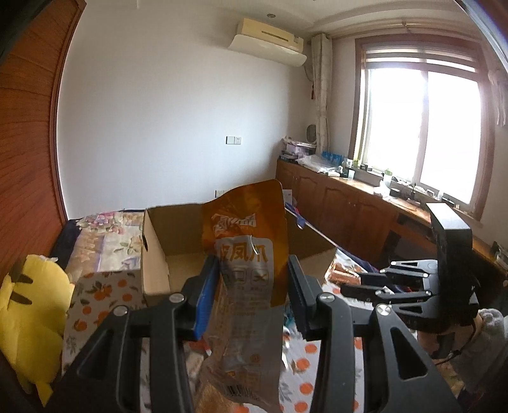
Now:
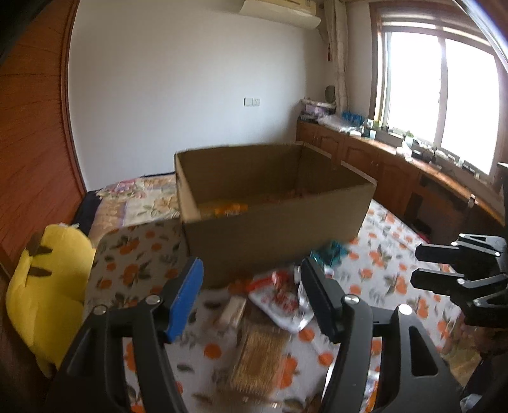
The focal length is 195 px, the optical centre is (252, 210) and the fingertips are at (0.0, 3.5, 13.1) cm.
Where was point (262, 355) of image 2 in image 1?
[215, 404]
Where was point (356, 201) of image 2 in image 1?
[316, 264]
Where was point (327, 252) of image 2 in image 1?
[284, 313]
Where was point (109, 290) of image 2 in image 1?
[85, 333]
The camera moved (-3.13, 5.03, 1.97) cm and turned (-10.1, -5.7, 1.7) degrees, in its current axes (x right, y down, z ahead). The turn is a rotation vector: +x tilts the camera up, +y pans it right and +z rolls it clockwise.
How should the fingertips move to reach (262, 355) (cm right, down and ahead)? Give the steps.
Same point in image 1: (215, 404)
Lens distortion: too large to triangulate
Depth ≈ 16.2 cm
Right of the camera ≈ 1.0 cm
Down from the camera ≈ 15.1 cm
Offset = (right, down, depth) - fingertips = (1.0, 15.1, 16.2) - (0.0, 3.5, 13.1) = (1.0, 11.6, 3.1) cm
Would closing now pinch that exact spot? no
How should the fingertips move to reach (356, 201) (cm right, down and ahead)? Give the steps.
Same point in image 1: (316, 264)
Lens distortion: too large to triangulate
Depth ≈ 27.3 cm
Right of the camera ≈ 16.2 cm
Down from the camera ≈ -1.4 cm
Offset = (right, down, depth) - fingertips = (16.2, -1.4, 27.3) - (0.0, 3.5, 13.1) = (16.2, -4.9, 14.2) cm
Would closing now pinch that exact spot? no
